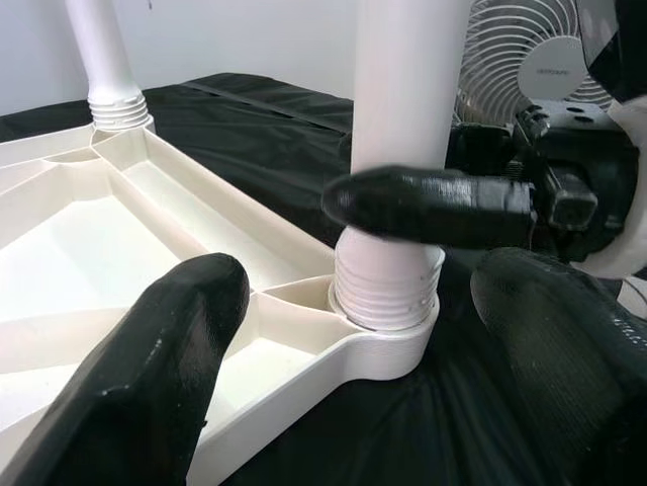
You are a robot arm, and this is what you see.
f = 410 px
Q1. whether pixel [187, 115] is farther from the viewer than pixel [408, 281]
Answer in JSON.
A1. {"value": true}

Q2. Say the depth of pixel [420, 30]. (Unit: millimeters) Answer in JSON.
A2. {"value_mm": 126}

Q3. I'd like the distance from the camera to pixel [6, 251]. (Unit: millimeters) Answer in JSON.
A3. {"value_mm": 267}

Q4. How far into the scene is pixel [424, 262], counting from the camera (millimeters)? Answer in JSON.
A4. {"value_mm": 166}

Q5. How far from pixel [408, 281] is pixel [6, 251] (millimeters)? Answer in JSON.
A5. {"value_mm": 262}

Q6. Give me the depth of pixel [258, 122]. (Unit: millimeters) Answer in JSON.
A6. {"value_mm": 487}

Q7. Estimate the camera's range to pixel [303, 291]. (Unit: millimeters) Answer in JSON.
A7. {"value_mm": 211}

